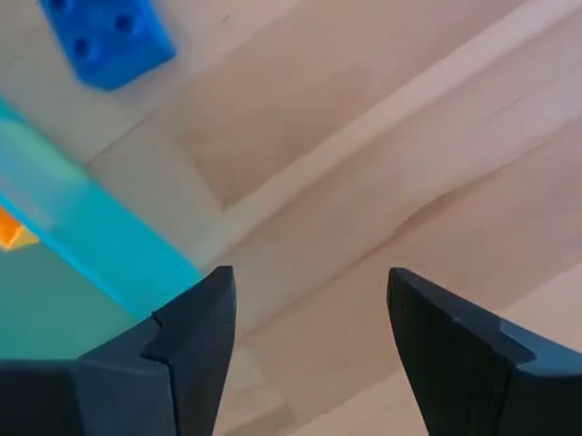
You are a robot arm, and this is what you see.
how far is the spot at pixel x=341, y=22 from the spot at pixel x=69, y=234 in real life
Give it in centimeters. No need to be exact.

About 12cm, straight-line.

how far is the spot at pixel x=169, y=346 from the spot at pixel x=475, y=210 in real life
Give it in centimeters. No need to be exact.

About 13cm, straight-line.

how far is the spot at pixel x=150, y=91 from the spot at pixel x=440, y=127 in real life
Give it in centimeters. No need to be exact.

About 11cm, straight-line.

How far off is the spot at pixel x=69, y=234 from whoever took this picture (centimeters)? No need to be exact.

The depth is 12cm.

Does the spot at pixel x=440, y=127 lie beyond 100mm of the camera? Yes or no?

yes

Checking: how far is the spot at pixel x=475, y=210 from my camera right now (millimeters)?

153mm.

